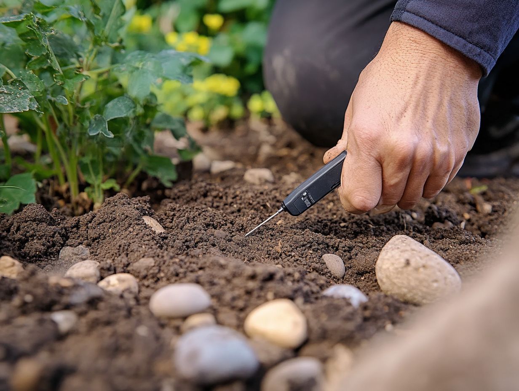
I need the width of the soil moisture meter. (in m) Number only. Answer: 0.017
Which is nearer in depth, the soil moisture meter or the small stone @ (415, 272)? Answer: small stone
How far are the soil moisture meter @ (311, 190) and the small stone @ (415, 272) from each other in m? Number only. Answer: 0.108
